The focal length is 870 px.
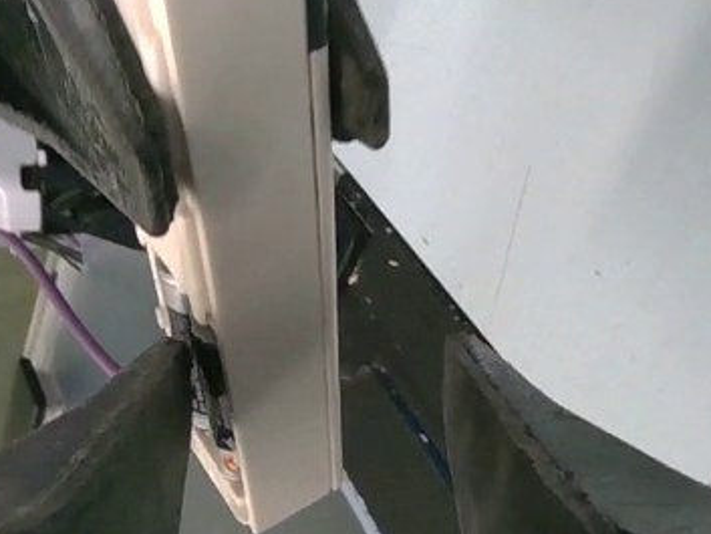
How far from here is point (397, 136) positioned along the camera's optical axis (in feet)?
1.418

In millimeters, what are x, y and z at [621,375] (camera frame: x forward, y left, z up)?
(324, -97, -40)

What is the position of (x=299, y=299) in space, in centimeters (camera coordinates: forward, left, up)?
(12.7, 0.8, -0.5)

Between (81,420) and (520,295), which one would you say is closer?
(81,420)

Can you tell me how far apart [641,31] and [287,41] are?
0.253 meters

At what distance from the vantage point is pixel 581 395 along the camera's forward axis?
1.114 feet

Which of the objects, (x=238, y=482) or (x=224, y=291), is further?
(x=238, y=482)

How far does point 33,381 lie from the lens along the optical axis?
83.4cm

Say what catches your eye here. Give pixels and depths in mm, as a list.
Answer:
- battery (198,379): 139 mm

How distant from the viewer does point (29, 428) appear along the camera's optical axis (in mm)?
826

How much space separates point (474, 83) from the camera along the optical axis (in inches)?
15.30

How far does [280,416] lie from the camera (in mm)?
143

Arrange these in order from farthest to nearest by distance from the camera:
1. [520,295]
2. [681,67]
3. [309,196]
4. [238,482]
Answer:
1. [520,295]
2. [681,67]
3. [238,482]
4. [309,196]

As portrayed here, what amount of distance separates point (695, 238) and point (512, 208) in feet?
0.285

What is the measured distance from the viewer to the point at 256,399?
0.450ft

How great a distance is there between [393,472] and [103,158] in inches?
13.45

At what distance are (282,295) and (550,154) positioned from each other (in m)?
0.249

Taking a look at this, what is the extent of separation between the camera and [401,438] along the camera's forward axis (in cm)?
41.8
